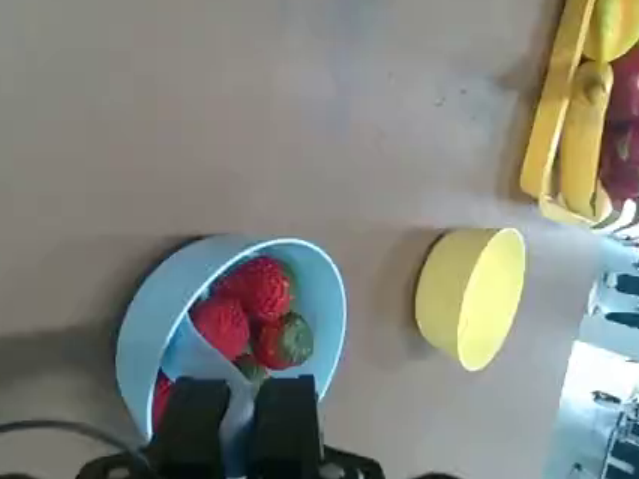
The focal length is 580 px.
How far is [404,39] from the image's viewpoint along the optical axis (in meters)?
0.375

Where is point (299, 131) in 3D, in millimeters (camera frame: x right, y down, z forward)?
(-11, -59, 316)

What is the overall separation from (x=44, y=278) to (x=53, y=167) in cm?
4.4

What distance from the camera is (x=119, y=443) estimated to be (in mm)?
259

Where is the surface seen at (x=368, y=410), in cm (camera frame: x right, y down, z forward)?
(3.7, 13.1, 45.3)

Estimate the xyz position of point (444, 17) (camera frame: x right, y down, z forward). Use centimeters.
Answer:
(8.7, -15.5, 40.6)

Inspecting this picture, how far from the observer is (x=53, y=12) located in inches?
7.85

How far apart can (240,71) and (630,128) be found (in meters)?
0.516

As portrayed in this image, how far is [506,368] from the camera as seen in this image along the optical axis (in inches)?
27.05

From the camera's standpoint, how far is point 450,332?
1.447 feet

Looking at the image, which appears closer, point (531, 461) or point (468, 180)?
point (468, 180)

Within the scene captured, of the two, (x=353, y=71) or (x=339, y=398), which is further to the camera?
(x=339, y=398)

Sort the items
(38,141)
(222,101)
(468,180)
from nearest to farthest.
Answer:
(38,141) → (222,101) → (468,180)

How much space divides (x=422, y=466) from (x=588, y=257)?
1.513ft

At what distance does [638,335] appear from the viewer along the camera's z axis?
2312 millimetres

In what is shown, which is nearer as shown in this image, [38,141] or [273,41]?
[38,141]

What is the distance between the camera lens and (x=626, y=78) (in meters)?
0.587

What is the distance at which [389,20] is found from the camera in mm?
357

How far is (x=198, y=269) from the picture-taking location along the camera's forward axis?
23.7 cm

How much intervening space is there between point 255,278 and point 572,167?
1.537 feet

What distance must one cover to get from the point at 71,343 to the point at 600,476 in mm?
5727

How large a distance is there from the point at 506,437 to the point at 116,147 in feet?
2.225

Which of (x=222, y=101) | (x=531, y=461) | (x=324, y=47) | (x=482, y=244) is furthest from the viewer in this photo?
(x=531, y=461)
